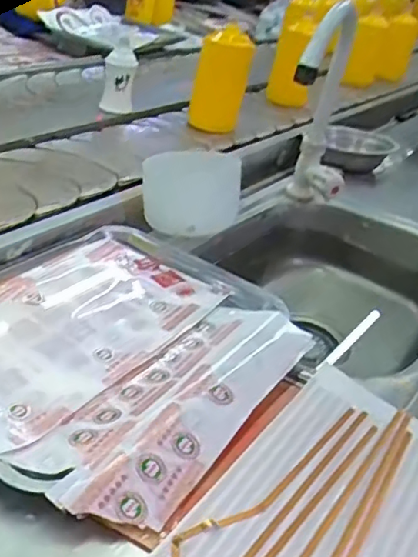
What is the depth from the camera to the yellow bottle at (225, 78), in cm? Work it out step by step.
Edges: (233, 24), (208, 132)
Real size across the line of sight ≈ 21.0 cm
Apparent size = √((233 − 208)² + (132 − 24)²) = 111 px
Focal length ≈ 620 px
Depth = focal length × real size ÷ apparent size = 620 × 21.0 ÷ 111 = 117.3 cm
